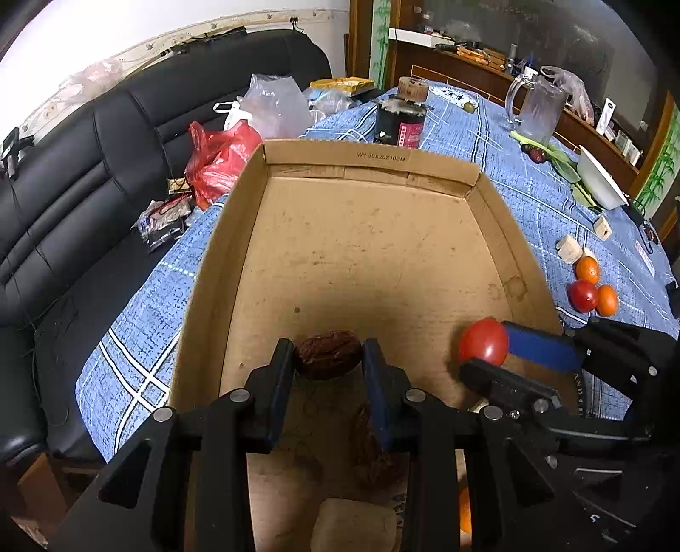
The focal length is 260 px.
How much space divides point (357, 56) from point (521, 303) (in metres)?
1.496

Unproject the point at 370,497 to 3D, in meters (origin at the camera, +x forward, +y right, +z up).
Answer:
(0.093, 0.021, -0.106)

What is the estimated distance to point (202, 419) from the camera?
0.226 ft

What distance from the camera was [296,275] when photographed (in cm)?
16.2

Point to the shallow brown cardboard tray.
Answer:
(366, 238)

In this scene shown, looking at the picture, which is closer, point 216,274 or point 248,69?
point 216,274

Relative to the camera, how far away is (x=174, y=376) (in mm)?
90

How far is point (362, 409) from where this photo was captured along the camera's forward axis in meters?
0.117

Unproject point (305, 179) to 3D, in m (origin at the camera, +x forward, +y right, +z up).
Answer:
(0.220, -0.019, 0.087)

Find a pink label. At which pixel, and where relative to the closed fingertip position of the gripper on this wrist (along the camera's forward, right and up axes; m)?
(410, 134), offset (0.121, 0.093, 0.195)

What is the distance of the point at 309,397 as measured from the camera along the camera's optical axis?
0.121 metres

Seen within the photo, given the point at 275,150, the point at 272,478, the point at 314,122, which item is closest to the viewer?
the point at 272,478

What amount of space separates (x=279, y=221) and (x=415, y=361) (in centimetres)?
13.3

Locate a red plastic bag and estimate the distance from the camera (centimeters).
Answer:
(217,157), 56.8 centimeters

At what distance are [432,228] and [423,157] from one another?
66mm

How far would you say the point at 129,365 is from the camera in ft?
0.398

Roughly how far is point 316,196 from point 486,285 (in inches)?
5.94

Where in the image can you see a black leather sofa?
(106, 170)

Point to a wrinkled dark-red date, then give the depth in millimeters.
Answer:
(327, 355), 110 millimeters

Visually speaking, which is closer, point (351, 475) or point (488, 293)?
point (351, 475)

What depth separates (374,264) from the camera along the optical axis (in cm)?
17.1

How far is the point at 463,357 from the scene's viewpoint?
0.119 metres

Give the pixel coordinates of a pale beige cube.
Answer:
[353,525]
